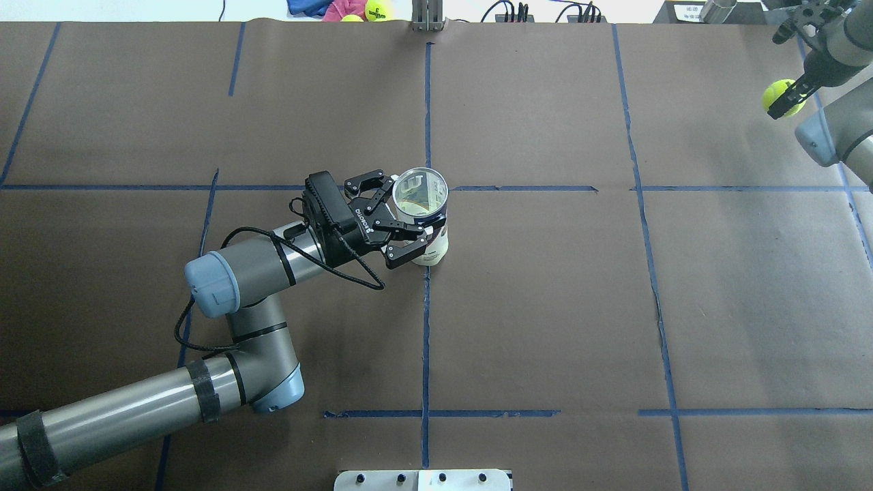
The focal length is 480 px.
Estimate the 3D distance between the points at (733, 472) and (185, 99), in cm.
118.9
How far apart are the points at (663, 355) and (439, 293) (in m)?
0.386
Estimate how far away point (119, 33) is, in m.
1.022
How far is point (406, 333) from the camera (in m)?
0.799
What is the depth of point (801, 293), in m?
0.829
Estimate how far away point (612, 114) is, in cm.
96.3
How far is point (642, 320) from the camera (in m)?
0.815
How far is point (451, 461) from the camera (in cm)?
73.2
